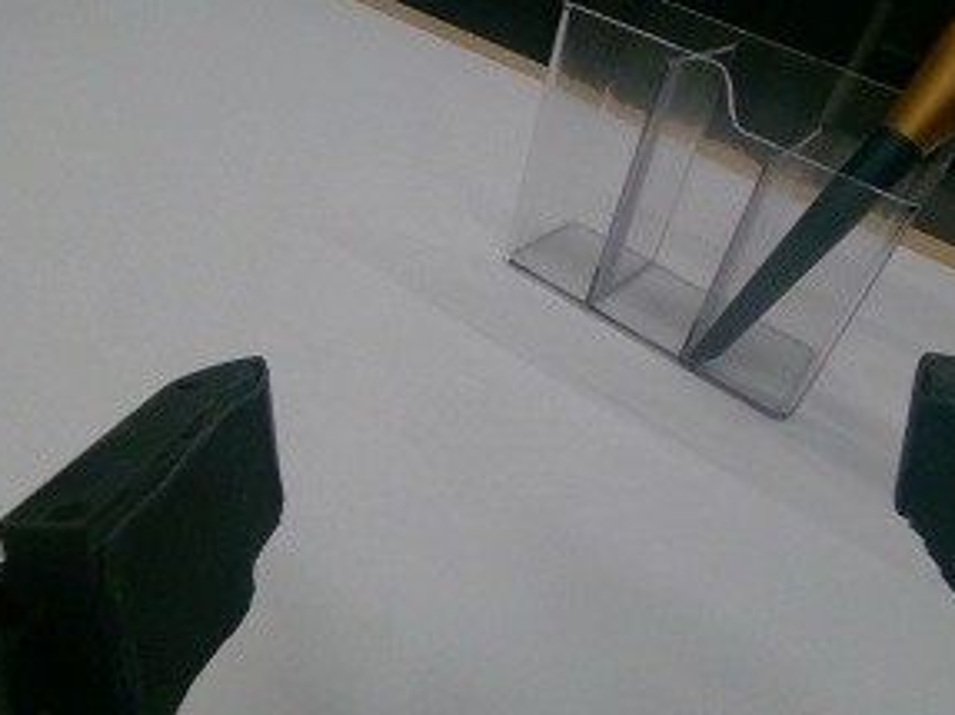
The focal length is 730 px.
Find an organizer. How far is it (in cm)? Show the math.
Pixel: (700, 124)
Edge pixels: (548, 86), (875, 278)
Size in the image = √((875 - 548)² + (278 - 86)²) = 379 px
Real size ≈ 12.3 cm
Depth = focal length · real size / size in the image = 730 · 12.3 / 379 = 23.7 cm
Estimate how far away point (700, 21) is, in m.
0.270
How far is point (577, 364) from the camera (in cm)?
25.4
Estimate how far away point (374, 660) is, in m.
0.155
